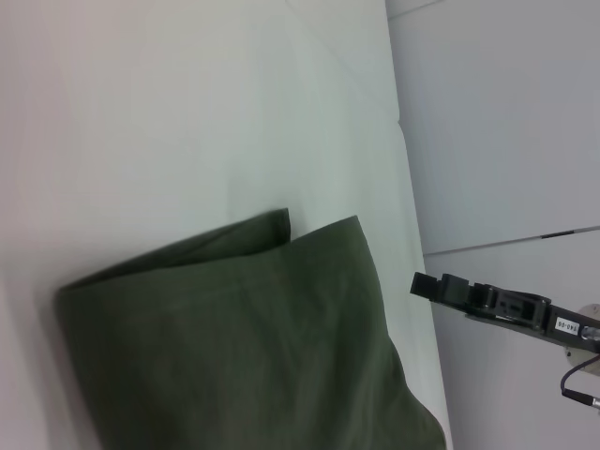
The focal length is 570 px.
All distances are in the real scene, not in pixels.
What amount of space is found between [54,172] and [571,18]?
75.2 centimetres

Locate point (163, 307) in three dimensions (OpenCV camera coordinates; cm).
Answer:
(-5.3, 3.3, 23.5)

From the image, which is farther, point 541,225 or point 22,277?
point 541,225

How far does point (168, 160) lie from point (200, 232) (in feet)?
0.140

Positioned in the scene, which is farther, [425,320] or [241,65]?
[425,320]

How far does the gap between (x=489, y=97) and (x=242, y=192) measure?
557mm

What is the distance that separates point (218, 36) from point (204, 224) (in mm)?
136

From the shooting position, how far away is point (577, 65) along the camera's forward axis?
2.489 feet

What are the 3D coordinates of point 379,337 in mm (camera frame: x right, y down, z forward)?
(55, 71, 368)

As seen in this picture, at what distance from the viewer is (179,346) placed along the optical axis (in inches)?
9.35

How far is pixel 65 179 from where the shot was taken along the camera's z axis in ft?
0.773

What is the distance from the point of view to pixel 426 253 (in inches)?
32.69

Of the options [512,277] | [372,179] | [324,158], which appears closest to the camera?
[324,158]

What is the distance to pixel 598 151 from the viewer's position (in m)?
0.742

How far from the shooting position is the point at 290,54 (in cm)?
48.4

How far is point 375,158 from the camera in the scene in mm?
675

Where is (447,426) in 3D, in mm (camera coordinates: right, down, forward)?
(201, 259, 755)

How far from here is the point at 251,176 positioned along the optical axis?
384 mm

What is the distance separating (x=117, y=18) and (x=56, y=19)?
0.042m

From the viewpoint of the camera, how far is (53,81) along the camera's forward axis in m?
0.240

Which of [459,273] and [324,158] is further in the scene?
[459,273]

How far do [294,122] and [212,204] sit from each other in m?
0.164

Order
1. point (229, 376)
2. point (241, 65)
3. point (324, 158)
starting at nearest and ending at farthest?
point (229, 376) → point (241, 65) → point (324, 158)
